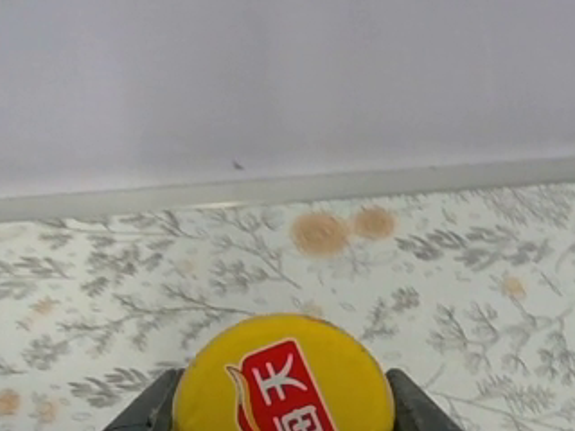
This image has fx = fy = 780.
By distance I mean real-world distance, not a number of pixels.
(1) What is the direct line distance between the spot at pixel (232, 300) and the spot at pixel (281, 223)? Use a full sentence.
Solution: From the spot at pixel (232, 300) to the spot at pixel (281, 223) it is 0.07m.
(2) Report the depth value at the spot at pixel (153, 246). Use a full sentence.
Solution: Measured from the camera, the spot at pixel (153, 246) is 0.54m away.
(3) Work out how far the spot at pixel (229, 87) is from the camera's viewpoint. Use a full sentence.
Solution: The distance from the camera to the spot at pixel (229, 87) is 0.53m.
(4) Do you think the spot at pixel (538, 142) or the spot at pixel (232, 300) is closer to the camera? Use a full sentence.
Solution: Comparing the spot at pixel (538, 142) with the spot at pixel (232, 300), the nearer to the camera is the spot at pixel (232, 300).
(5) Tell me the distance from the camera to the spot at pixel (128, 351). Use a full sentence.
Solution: Measured from the camera, the spot at pixel (128, 351) is 0.49m away.
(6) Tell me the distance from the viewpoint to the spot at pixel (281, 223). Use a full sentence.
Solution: In camera coordinates, the spot at pixel (281, 223) has a depth of 0.56m.
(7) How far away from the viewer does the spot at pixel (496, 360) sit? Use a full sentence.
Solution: The photo places the spot at pixel (496, 360) at a depth of 0.49m.
